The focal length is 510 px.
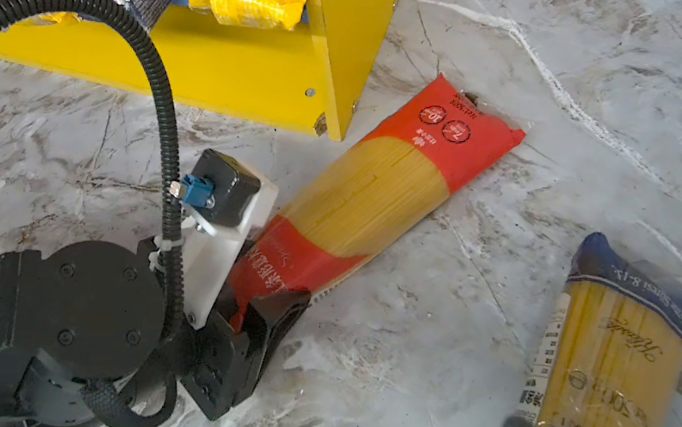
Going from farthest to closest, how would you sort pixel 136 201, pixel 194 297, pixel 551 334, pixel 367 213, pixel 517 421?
1. pixel 136 201
2. pixel 367 213
3. pixel 551 334
4. pixel 194 297
5. pixel 517 421

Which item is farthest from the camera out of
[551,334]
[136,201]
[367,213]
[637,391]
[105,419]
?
[136,201]

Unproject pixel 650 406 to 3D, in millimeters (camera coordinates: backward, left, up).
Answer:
(-328, -164, -96)

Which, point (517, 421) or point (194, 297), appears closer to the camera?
point (517, 421)

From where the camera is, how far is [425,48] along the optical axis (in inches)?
19.57

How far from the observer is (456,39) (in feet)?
1.636

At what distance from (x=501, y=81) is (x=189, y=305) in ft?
1.086

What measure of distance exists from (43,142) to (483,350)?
452 millimetres

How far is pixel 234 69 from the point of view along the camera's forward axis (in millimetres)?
496

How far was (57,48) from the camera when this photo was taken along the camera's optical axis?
543 millimetres

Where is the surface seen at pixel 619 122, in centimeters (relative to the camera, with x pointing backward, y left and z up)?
(-44.3, -21.3, 7.0)

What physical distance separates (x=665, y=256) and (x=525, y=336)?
4.30 inches

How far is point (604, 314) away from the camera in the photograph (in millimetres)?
339

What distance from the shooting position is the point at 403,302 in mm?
392

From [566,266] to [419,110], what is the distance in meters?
0.147

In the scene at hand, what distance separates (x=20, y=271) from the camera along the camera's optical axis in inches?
7.22

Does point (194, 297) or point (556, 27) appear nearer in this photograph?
point (194, 297)

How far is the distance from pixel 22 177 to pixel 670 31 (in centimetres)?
61.4

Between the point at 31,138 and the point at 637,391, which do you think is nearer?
the point at 637,391

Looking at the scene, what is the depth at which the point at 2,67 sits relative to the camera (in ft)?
1.812

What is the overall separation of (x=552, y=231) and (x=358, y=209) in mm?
140

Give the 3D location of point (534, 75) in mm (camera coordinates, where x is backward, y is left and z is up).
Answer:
(-472, -164, 116)

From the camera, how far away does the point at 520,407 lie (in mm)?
341
